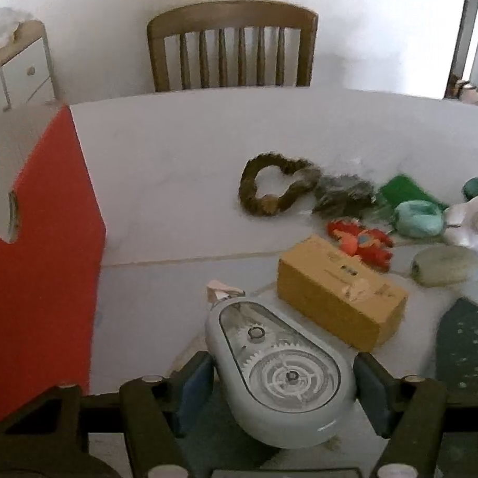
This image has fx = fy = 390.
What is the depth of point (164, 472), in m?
0.061
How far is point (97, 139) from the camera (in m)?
0.370
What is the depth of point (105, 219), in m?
0.283
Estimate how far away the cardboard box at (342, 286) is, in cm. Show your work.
Real span ≈ 4.4 cm
Edges: (317, 324), (360, 260)
Apparent span = √((360 - 317)² + (324 - 260)²) = 77 px
Distance from the camera = focal length × real span / apparent span = 390 × 4.4 / 77 = 22.3 cm
